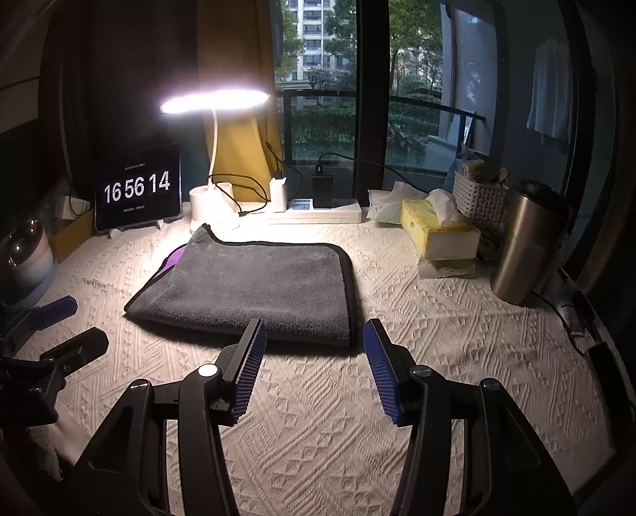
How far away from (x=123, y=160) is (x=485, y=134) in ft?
8.028

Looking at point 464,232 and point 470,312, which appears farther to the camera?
point 464,232

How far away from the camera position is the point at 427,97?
6.695 ft

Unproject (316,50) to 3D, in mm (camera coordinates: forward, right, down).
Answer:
(579, 5, -680)

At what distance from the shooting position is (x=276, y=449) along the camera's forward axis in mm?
147

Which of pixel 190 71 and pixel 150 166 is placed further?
pixel 150 166

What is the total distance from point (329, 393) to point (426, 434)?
162 millimetres

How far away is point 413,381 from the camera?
0.071 meters

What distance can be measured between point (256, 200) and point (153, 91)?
378 millimetres

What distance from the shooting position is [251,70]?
1.114 feet

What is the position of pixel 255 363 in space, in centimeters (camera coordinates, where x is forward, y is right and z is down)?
(9.7, -2.5, 4.5)

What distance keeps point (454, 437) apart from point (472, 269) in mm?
255

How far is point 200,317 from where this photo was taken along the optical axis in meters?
0.233

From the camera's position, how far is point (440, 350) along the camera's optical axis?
21.8 centimetres

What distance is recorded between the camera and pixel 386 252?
38.2 centimetres

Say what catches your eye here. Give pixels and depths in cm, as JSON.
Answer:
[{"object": "yellow tissue box", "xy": [437, 234], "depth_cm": 29.8}, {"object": "towel", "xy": [254, 286], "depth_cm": 29.8}]

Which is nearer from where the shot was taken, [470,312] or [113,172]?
[470,312]

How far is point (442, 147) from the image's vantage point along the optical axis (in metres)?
2.081
